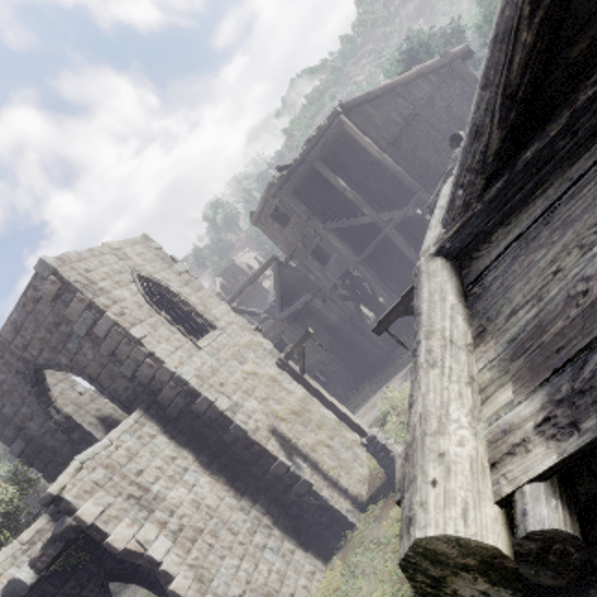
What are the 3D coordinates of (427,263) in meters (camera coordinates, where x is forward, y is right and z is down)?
(3.84, 0.83, -0.21)

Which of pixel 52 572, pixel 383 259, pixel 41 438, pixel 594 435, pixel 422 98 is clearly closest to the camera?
pixel 594 435

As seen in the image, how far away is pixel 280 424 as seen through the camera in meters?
18.0

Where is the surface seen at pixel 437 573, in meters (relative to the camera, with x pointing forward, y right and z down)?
(1.94, 0.49, 0.97)

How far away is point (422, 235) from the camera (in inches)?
1253

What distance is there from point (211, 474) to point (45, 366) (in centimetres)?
579

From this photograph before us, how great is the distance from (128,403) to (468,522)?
53.5 ft

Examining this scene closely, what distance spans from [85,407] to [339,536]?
10617mm

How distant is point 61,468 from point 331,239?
17794mm

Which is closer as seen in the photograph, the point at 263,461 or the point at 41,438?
the point at 263,461

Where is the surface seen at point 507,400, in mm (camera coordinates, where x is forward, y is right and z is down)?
(2346, 855, 418)

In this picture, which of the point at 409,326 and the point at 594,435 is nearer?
the point at 594,435

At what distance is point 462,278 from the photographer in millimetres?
3588

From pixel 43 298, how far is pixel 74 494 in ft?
21.0

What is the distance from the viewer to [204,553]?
13.5m

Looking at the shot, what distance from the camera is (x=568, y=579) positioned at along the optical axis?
69.8 inches

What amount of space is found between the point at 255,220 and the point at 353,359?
9.45 meters

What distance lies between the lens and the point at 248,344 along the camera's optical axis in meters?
20.8

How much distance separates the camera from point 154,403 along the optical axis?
16.9m

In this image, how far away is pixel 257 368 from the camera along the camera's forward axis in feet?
65.1

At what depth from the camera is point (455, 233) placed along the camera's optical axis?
3769 millimetres

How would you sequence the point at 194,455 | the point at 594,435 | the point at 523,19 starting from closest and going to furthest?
the point at 594,435, the point at 523,19, the point at 194,455
